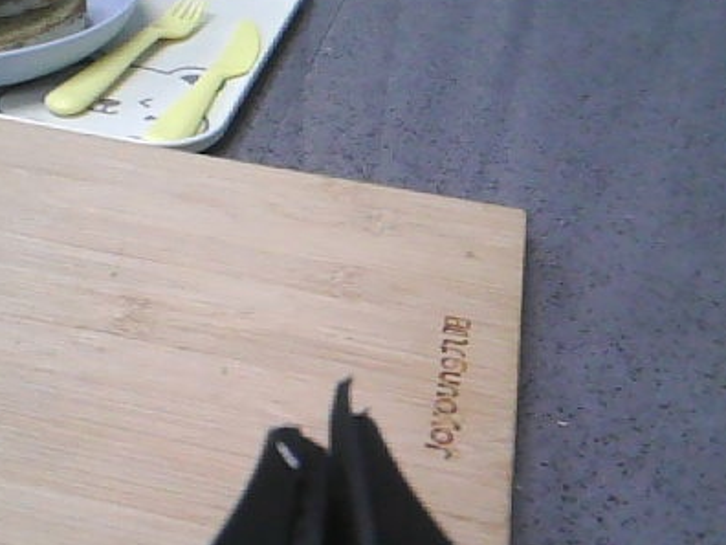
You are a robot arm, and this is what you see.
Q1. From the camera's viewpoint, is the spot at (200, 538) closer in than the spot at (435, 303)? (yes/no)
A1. yes

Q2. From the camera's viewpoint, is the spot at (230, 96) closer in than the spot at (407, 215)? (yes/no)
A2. no

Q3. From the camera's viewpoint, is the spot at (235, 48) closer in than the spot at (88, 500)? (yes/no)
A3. no

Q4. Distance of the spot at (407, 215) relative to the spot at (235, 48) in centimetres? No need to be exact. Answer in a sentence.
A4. From the spot at (235, 48) to the spot at (407, 215) it is 21 cm.

